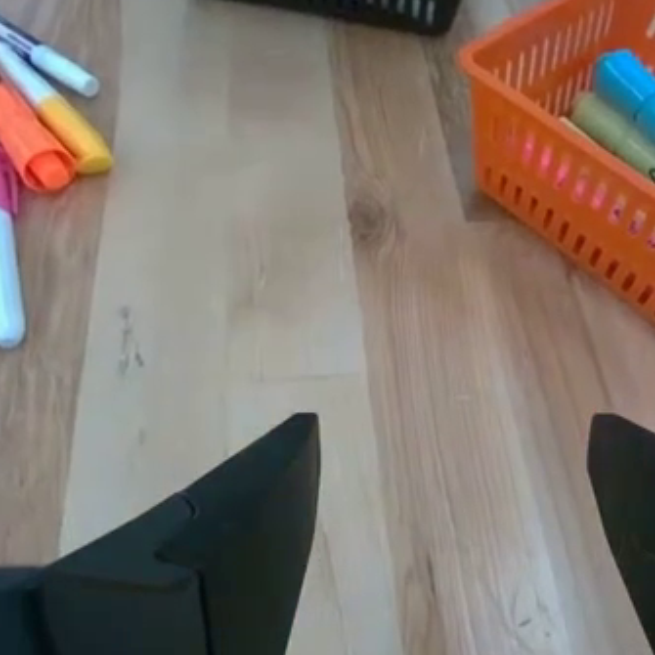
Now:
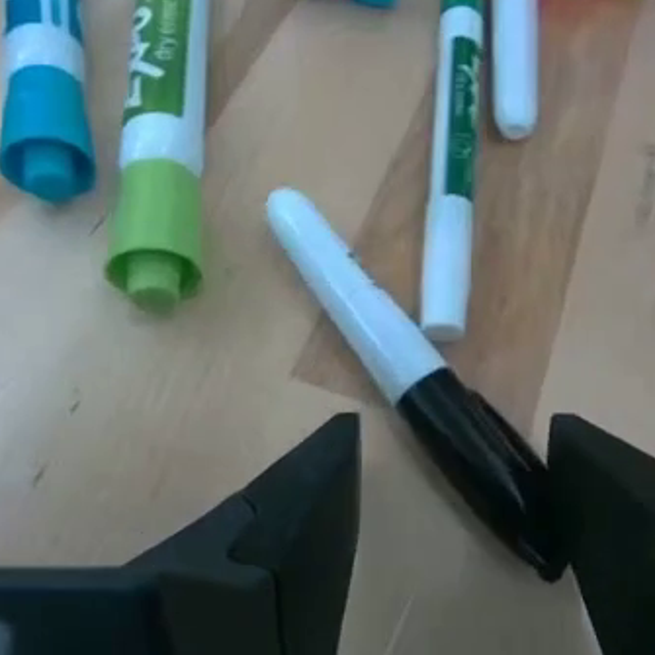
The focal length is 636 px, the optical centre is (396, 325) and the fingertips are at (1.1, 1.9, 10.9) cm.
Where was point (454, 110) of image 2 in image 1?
out of view
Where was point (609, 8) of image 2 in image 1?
[84, 199]
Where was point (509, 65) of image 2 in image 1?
out of view
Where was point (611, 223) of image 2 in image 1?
[99, 385]
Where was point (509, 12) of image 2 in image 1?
out of view
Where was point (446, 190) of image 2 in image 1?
out of view
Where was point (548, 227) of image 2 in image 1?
[51, 406]
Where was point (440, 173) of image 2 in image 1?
out of view
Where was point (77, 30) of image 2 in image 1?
out of view
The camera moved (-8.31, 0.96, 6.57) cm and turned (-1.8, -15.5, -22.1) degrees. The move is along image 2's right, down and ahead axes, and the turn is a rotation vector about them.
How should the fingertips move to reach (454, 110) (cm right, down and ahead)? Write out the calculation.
Match in image 1: out of view, so can't triangulate
Depth by eye ~ 13.9 cm
Right of the camera = (x - centre x) * depth / focal length = (454 - 396) * 13.9 / 636 = 1.3 cm
Down from the camera = (y - centre y) * depth / focal length = (110 - 325) * 13.9 / 636 = -4.7 cm
Offset = (right, down, depth) - fingertips = (1.3, -4.7, 13.9) - (1.1, 1.9, 10.9) = (0.2, -6.6, 3.0) cm
Between the fingers? no
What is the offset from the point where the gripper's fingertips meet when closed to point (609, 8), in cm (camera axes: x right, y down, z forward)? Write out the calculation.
Match in image 1: (84, 199)
Lens distortion: small
Without the rotation = (84, 199) rotated by (1.8, 15.5, 22.1) degrees = (338, 119)
Shift in x = 338 - 609 = -271 px
Pixels from centre = 338 - 396 = -58 px
Depth = (focal length * move right - pixels from centre * move ahead) / shift = (636 * (-8.31) - (-58) * 6.57) / (-271) = (-5285.16 - (-381.06)) / (-271) = -4904.1 / (-271) = 18.1 cm
Right of the camera = (x - centre x) * depth / focal length = (609 - 396) * 18.1 / 636 = 6.1 cm
Down from the camera = (y - centre y) * depth / focal length = (8 - 325) * 18.1 / 636 = -9.0 cm
Offset = (right, down, depth) - fingertips = (6.1, -9.0, 18.1) - (1.1, 1.9, 10.9) = (5.0, -10.9, 7.2) cm
Between the fingers? no
